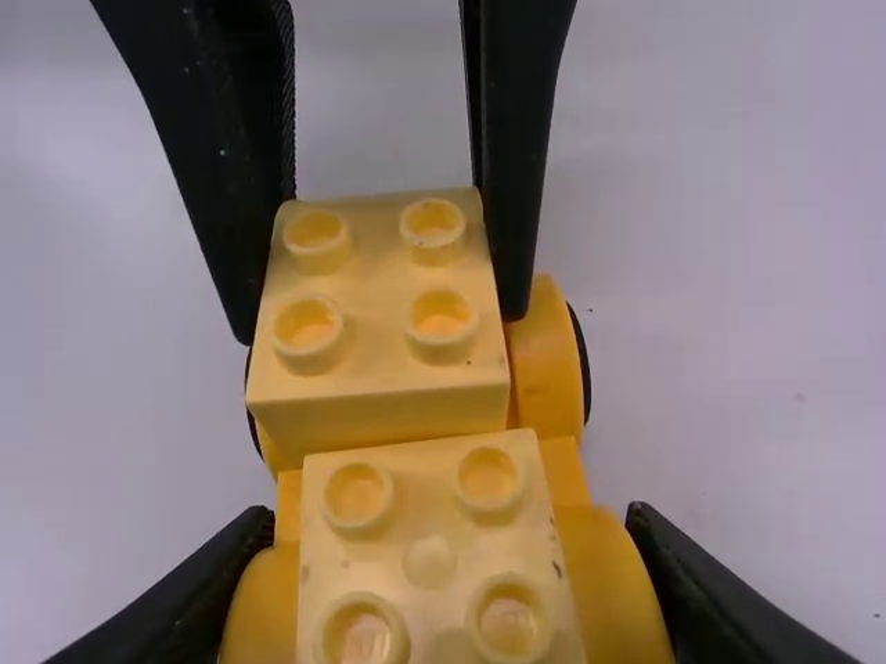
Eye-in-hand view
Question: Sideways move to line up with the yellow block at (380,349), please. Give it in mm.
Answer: 9 millimetres left

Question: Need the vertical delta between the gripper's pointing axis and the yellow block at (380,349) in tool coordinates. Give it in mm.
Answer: 42 millimetres up

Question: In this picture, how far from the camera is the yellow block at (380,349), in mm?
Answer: About 68 millimetres

